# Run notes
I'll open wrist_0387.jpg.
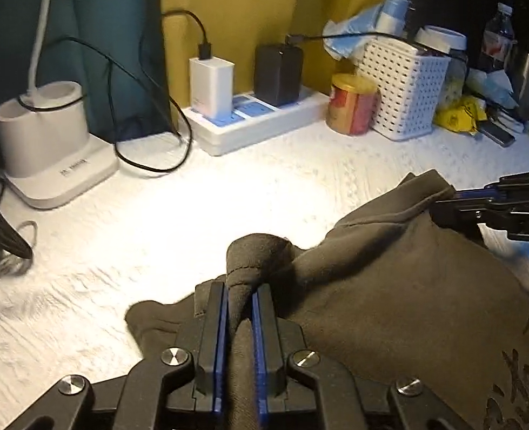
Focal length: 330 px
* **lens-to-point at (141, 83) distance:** 12.3 inches
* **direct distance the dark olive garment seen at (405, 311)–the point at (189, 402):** 4.7 inches
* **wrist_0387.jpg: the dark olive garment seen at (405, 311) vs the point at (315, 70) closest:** The dark olive garment seen at (405, 311)
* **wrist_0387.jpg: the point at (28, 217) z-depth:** 8.8 inches
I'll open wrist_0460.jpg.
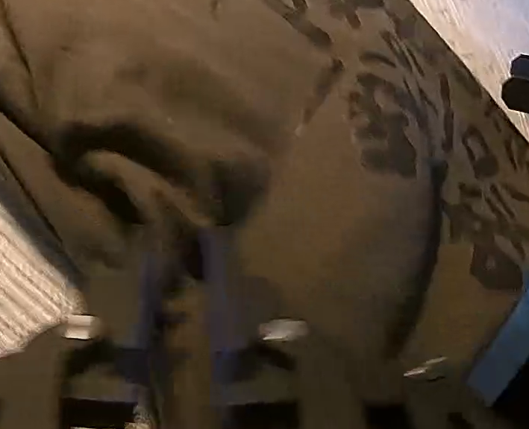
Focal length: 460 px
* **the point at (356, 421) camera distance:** 2.5 inches
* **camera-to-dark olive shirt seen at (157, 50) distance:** 5.8 inches
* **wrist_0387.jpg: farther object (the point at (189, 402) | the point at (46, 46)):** The point at (46, 46)
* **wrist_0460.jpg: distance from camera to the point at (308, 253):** 5.5 inches
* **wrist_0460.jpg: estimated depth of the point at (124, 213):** 5.1 inches
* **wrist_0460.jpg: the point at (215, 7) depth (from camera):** 6.8 inches
